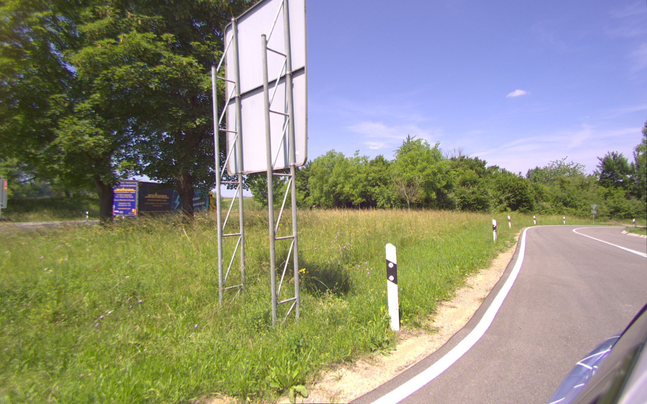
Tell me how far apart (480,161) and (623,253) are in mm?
50208

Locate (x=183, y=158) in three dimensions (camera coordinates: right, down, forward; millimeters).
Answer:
(-4909, -1377, 12069)

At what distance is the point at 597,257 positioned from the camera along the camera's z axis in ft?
32.9

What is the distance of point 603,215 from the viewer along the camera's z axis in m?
53.1

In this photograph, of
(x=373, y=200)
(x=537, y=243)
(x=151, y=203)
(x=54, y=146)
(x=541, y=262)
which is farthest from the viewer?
(x=373, y=200)

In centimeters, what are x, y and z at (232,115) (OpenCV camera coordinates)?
(-150, -137, 575)

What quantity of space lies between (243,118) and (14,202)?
5057cm

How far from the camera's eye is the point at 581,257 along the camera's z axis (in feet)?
32.9

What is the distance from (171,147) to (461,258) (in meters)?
10.0

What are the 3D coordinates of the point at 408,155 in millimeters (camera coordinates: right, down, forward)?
(10483, -4795, 39246)

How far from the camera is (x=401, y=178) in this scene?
38.8 m

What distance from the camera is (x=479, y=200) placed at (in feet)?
141

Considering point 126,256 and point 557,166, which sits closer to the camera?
point 126,256

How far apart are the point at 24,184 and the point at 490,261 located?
56801 mm

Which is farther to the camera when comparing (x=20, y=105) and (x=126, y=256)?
(x=20, y=105)

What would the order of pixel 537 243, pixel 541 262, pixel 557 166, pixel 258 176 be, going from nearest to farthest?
pixel 541 262 < pixel 537 243 < pixel 258 176 < pixel 557 166

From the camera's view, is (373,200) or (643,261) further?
(373,200)

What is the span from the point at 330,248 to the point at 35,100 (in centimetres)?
1251

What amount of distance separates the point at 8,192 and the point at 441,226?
1707 inches

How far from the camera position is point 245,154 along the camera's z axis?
18.0ft

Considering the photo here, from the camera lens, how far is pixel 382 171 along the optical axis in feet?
147

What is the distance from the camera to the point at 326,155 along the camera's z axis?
52287 mm

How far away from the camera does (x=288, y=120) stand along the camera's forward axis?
4587 mm
